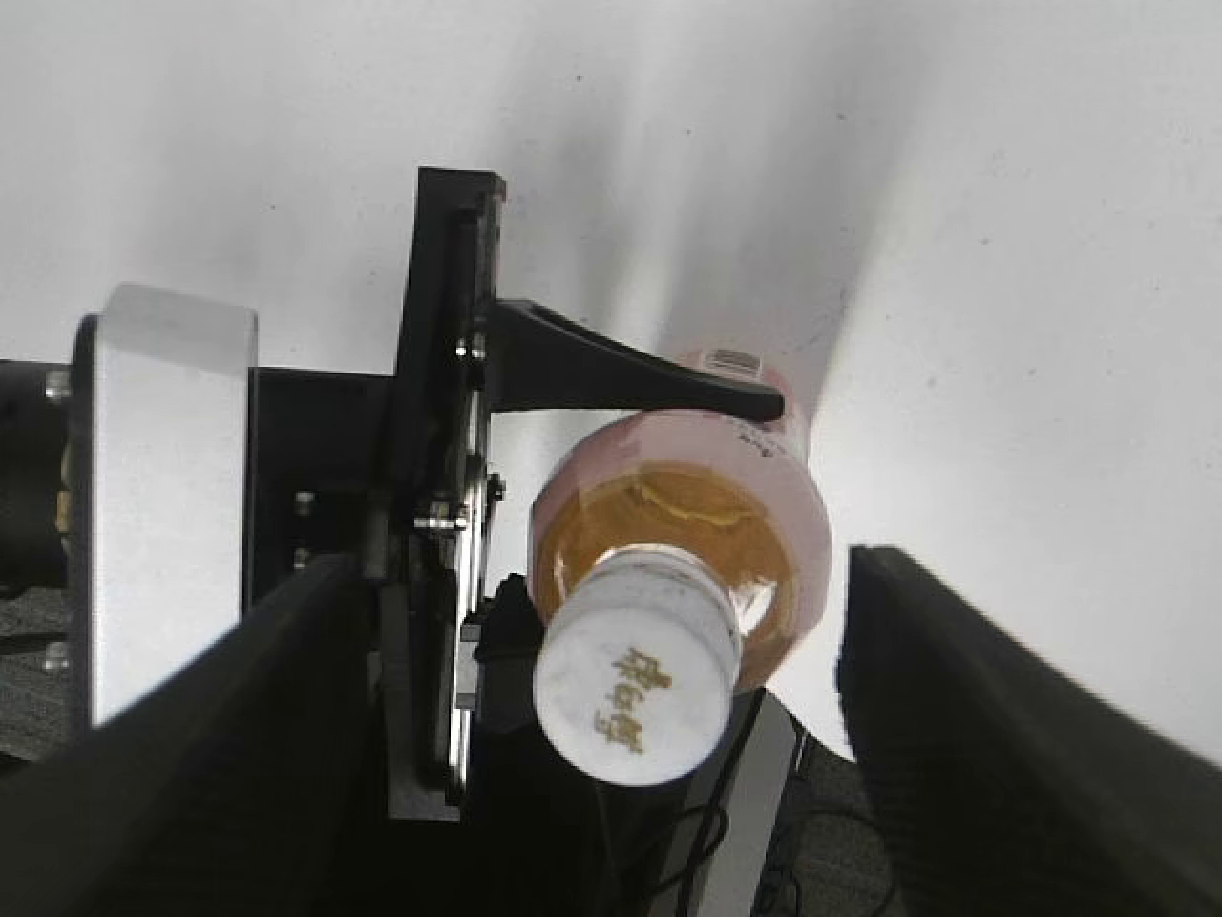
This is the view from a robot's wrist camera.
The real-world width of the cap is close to 2.8 centimetres.
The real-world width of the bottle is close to 5.7 centimetres.
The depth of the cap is 13.0 centimetres.
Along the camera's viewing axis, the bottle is 16.9 centimetres out.
